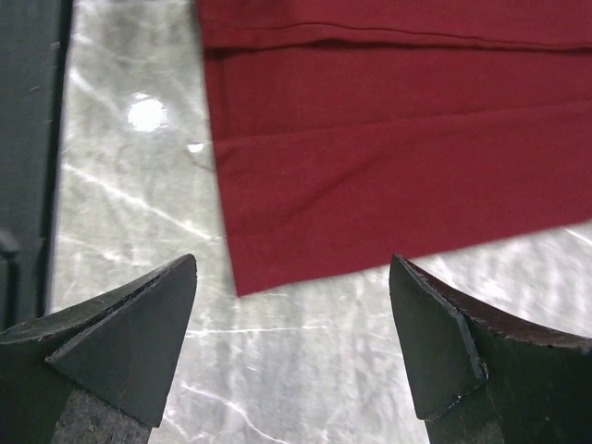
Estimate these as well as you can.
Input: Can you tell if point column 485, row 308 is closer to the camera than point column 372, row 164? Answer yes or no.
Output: yes
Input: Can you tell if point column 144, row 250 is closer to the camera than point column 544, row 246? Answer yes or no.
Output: yes
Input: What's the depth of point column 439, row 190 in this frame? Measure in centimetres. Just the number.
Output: 25.1
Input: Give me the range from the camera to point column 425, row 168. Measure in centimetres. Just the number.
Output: 24.9
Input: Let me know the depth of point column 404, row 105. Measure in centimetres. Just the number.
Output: 24.5
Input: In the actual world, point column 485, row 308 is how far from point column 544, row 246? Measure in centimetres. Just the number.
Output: 23.3
